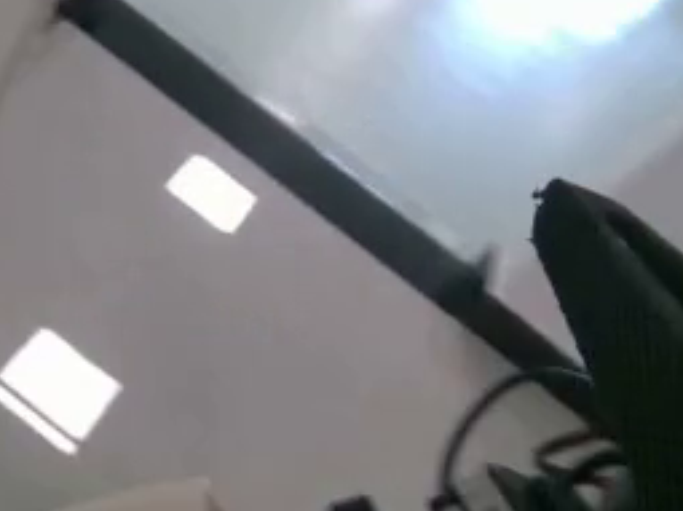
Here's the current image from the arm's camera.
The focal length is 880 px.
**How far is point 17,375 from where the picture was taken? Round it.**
I'd estimate 113 cm.

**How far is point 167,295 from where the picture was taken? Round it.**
I'd estimate 140 cm.

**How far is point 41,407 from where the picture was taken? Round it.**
I'd estimate 113 cm.

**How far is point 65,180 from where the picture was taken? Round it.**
I'd estimate 142 cm.

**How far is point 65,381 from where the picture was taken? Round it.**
I'd estimate 119 cm.

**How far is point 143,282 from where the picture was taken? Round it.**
I'd estimate 139 cm.

